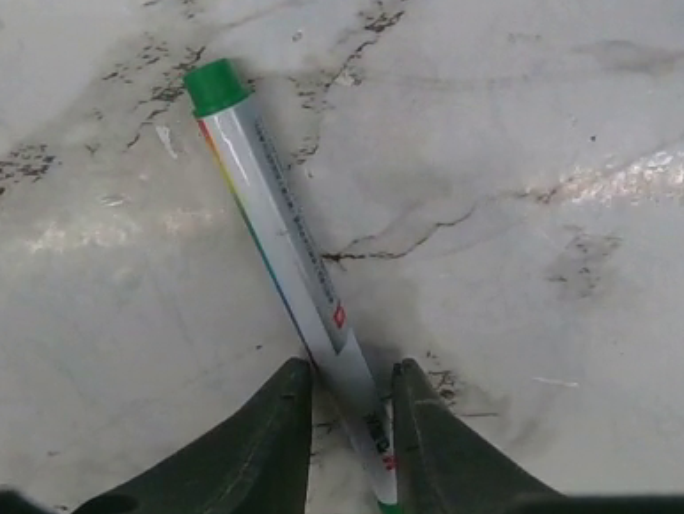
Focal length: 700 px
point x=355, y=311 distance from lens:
14.7 cm
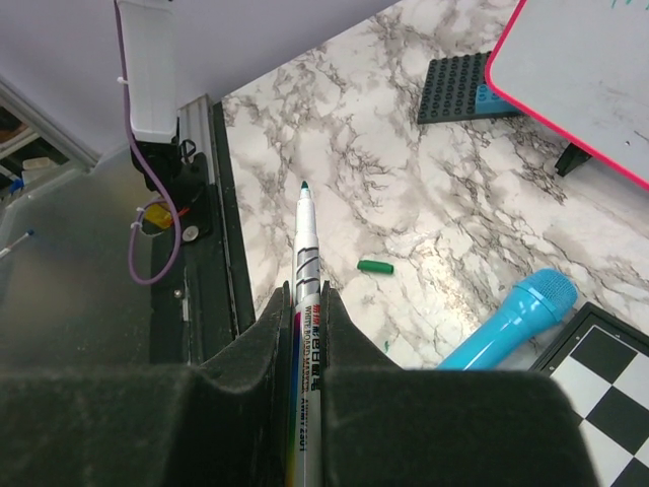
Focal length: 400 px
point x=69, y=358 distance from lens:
58.5 cm
